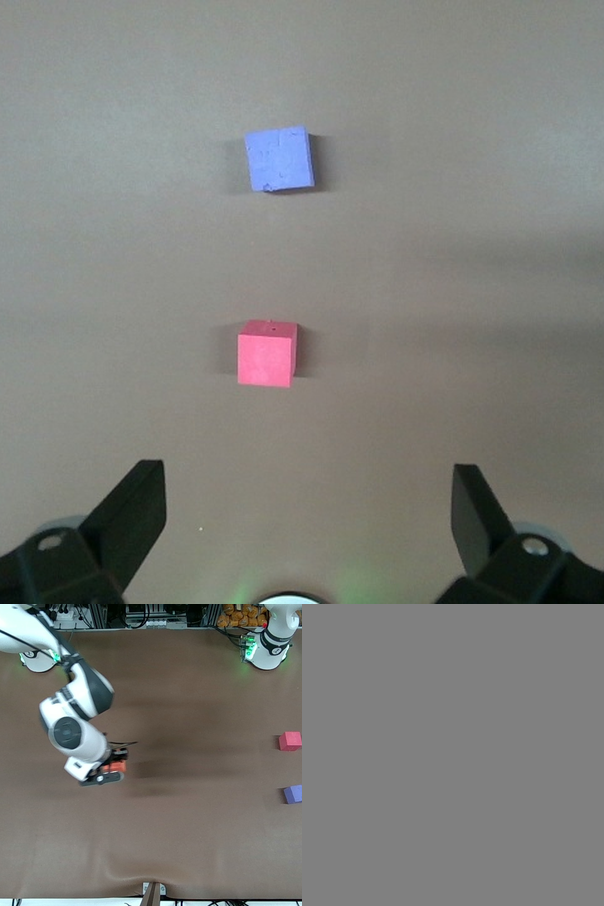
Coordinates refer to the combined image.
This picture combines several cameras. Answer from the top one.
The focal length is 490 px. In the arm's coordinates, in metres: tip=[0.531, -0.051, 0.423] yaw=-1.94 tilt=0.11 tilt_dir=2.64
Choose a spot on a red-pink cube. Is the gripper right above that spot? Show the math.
Red-pink cube: pixel (267, 354)
Going straight down, the gripper lands at: (336, 289)
Error right in the image ~ -0.076 m
Error up in the image ~ -0.063 m
Image right, in the arm's axes = (cos(yaw), sin(yaw)) = (cos(-1.94), sin(-1.94)) = (-0.361, -0.933)
Image up, in the arm's axes = (-sin(yaw), cos(yaw)) = (0.933, -0.361)
Move = error right * image right + error up * image up = -0.076 * (-0.361, -0.933) + (-0.063) * (0.933, -0.361) = (-0.031, 0.094) m
New position = tip + move = (0.531, -0.051) + (-0.031, 0.094) = (0.500, 0.043) m
Distance to move = sqrt((-0.031)**2 + 0.094**2) = 0.099 m
Lined up (within 0.02 m)? 0.099 >= 0.02, so no
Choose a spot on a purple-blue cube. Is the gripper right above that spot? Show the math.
Purple-blue cube: pixel (280, 160)
Going straight down, the gripper lands at: (336, 289)
Error right in the image ~ -0.052 m
Error up in the image ~ 0.144 m
Image right, in the arm's axes = (cos(yaw), sin(yaw)) = (cos(-1.94), sin(-1.94)) = (-0.361, -0.933)
Image up, in the arm's axes = (-sin(yaw), cos(yaw)) = (0.933, -0.361)
Move = error right * image right + error up * image up = -0.052 * (-0.361, -0.933) + 0.144 * (0.933, -0.361) = (0.153, -0.003) m
New position = tip + move = (0.531, -0.051) + (0.153, -0.003) = (0.684, -0.054) m
Distance to move = sqrt(0.153**2 + (-0.003)**2) = 0.153 m
Lined up (within 0.02 m)? 0.153 >= 0.02, so no
